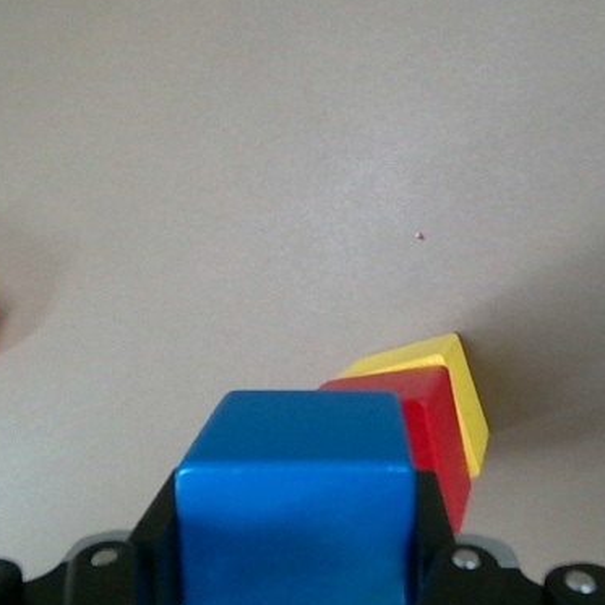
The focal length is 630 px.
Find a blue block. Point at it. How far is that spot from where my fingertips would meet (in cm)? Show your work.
Where the fingertips would meet: pixel (308, 505), depth ~ 16.4 cm
Blue block: pixel (292, 480), depth ~ 12.9 cm
Forward = object depth - fingertip depth = 12.9 - 16.4 = -3.5 cm
Right of the fingertips ~ -0.1 cm
Down from the fingertips ~ -1.8 cm
Straight-line distance = sqrt(forward**2 + right**2 + down**2) = sqrt((-3.5)**2 + (-0.1)**2 + (-1.8)**2) = 3.9 cm
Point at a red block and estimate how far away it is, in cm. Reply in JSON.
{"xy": [422, 388], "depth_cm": 20.2}
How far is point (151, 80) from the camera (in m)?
0.312
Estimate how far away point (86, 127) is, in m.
0.325
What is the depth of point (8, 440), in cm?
35.8
